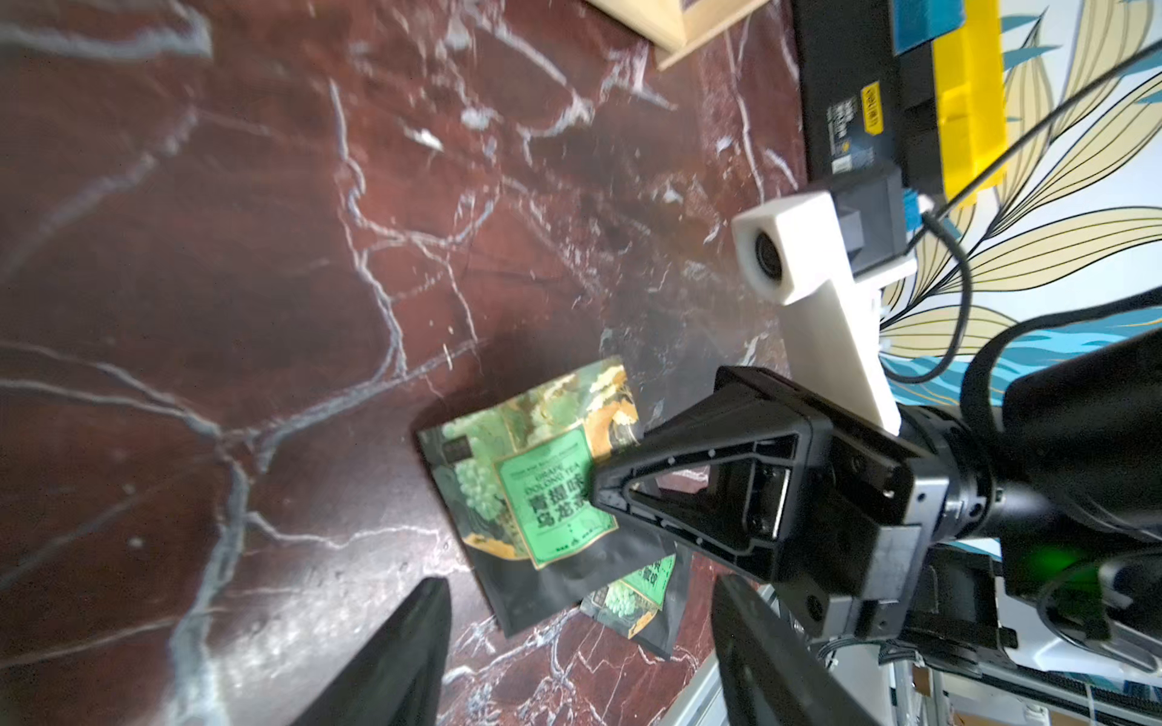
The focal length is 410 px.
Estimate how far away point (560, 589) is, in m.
0.164
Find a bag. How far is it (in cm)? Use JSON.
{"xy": [510, 457], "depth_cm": 15.0}
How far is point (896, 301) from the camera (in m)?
0.623
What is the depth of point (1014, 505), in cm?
16.1
